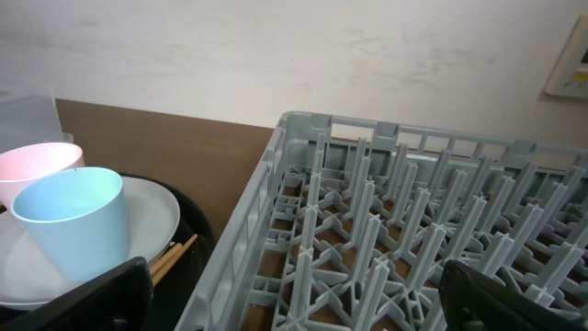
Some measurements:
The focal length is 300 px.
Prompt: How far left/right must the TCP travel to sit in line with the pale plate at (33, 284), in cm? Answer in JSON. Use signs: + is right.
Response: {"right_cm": -23.4}

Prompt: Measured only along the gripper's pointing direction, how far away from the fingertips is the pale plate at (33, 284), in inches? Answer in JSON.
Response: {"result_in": 4.9}

